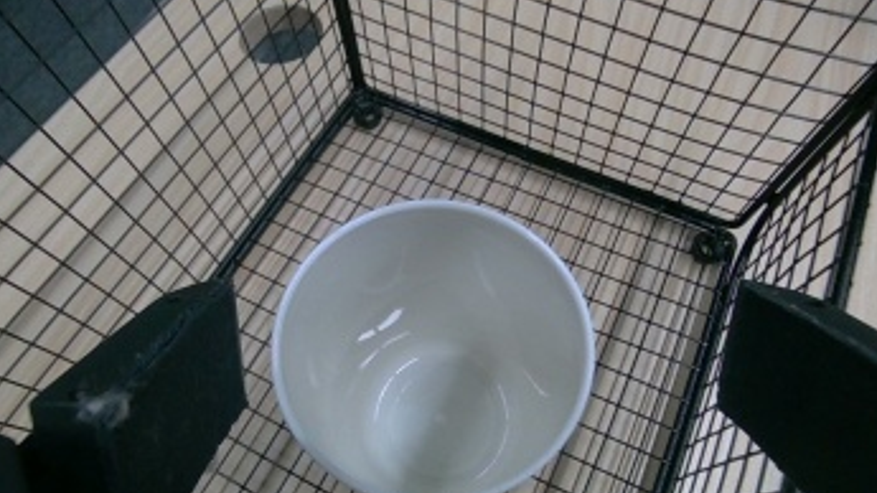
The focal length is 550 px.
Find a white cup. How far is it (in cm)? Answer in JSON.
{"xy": [433, 336], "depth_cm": 22.7}
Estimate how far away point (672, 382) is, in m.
0.229
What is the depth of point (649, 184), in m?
0.274
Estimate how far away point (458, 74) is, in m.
0.282
